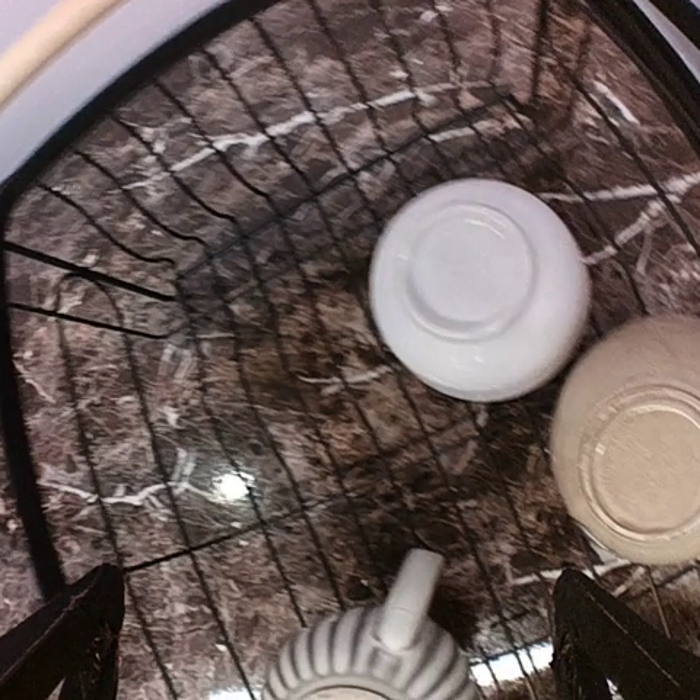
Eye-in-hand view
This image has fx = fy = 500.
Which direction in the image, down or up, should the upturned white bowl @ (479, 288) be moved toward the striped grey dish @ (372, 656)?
down
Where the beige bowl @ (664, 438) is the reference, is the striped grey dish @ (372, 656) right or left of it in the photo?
left
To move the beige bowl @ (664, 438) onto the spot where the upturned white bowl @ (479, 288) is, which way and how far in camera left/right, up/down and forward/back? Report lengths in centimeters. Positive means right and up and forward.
[-5.8, +5.7, +4.9]
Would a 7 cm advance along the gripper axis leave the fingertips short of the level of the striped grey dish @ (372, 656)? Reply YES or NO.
NO
